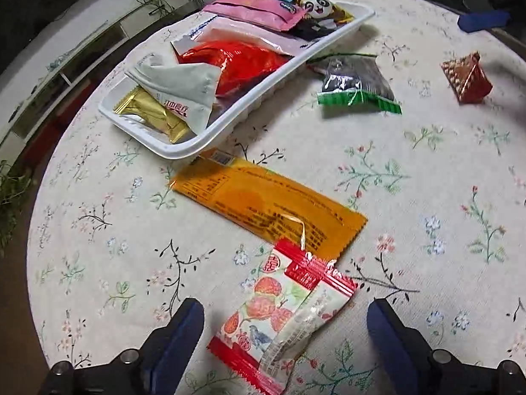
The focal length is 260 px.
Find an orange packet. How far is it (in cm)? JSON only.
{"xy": [268, 204], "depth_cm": 14.4}
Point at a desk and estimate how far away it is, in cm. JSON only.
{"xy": [485, 200], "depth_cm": 12.4}
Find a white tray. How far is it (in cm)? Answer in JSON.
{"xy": [225, 118], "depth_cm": 14.3}
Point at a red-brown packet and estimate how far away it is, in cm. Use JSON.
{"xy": [468, 78], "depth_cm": 14.1}
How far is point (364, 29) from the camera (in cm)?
21.8
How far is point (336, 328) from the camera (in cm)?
11.8
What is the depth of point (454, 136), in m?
0.146
